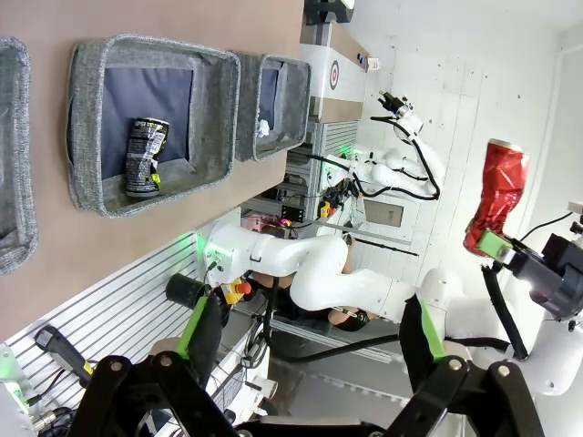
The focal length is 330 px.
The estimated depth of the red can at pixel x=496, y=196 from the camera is 30 centimeters.
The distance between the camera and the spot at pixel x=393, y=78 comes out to 310 centimeters.
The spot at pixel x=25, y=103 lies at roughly 21 centimeters from the camera.
